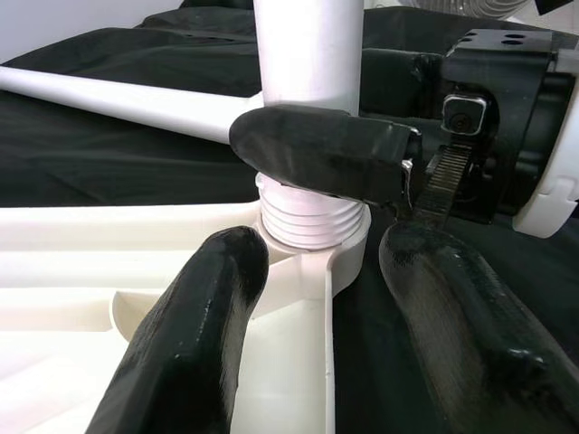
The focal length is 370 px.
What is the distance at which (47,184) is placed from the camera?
0.976ft

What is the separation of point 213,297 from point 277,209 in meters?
0.101

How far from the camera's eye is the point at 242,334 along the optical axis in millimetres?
79

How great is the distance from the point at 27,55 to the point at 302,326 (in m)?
0.542

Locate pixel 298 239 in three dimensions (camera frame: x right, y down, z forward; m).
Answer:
(0.001, 0.010, 0.169)

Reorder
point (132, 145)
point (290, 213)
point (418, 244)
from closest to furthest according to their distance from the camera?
1. point (418, 244)
2. point (290, 213)
3. point (132, 145)

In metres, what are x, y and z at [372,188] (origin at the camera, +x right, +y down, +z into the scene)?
(0.023, -0.008, 0.112)

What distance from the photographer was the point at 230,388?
0.068m

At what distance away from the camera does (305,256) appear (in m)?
0.173

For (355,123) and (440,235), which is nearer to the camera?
(440,235)

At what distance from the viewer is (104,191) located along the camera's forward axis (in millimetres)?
289

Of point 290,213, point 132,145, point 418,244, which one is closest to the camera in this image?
point 418,244

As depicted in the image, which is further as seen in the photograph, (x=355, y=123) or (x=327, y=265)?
(x=327, y=265)

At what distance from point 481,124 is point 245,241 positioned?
0.080m

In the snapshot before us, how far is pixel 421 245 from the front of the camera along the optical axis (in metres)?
0.081

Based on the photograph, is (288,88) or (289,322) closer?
(288,88)

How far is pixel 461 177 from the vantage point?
0.115m

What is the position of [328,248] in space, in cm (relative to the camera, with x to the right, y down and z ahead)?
(1.5, 1.5, 17.2)

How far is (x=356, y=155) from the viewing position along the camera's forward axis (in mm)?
109

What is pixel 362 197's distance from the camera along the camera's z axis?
118mm

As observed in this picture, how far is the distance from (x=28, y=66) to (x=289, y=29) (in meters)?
0.522

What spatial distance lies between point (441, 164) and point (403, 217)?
0.020m

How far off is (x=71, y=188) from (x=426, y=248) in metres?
0.297
